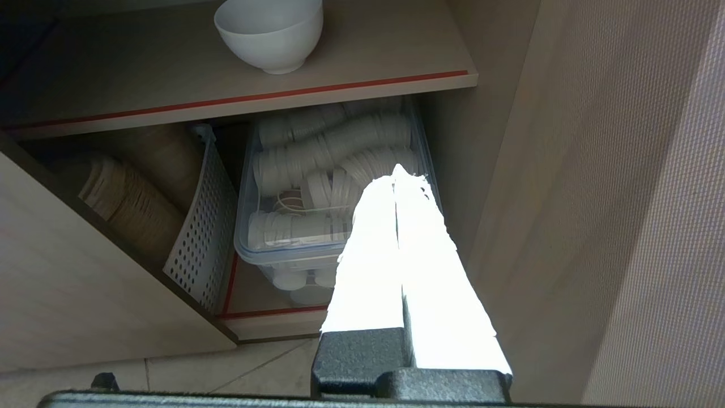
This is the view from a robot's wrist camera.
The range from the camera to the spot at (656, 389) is 20 centimetres.
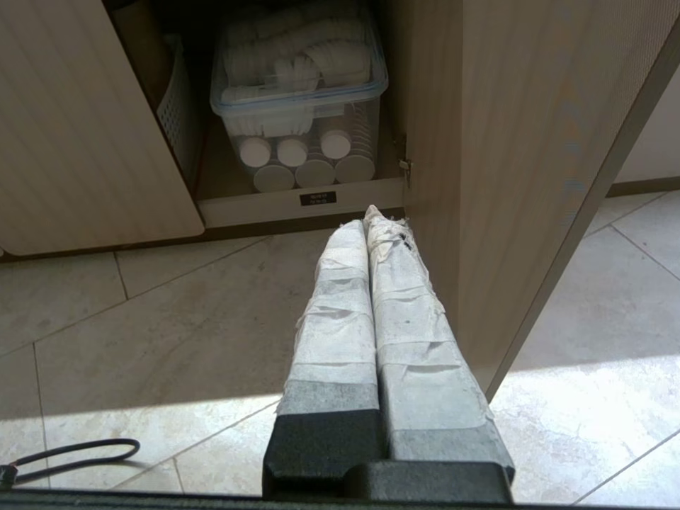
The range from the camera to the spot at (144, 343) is 82 centimetres.
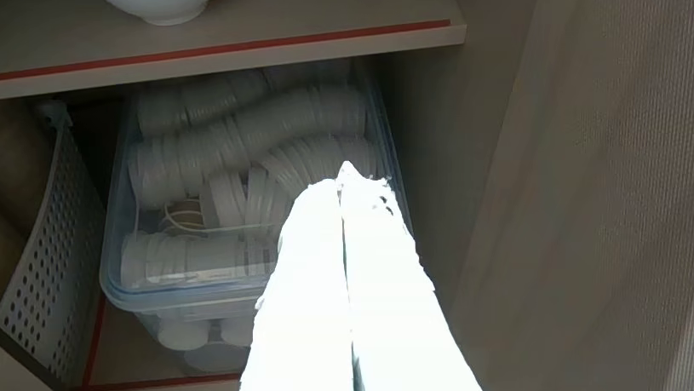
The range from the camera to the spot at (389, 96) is 64 centimetres.
